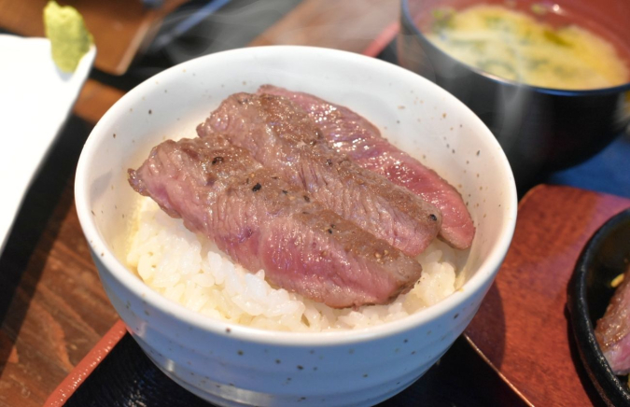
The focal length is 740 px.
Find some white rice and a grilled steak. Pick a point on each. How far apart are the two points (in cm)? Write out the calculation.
White rice: at (250, 290), depth ≈ 20.6 cm
Grilled steak: at (272, 224), depth ≈ 20.6 cm
Gap across the image ≈ 1.9 cm
Depth gap = 20.6 − 20.6 = 0.0 cm
Distance = √(gap across the image² + depth gap²) = √(1.9² + 0.0²) = 1.9 cm
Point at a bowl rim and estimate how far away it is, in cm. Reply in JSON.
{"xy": [291, 337], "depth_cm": 16.9}
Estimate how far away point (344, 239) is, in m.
0.201
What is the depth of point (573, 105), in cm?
26.9
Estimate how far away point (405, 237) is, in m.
0.210
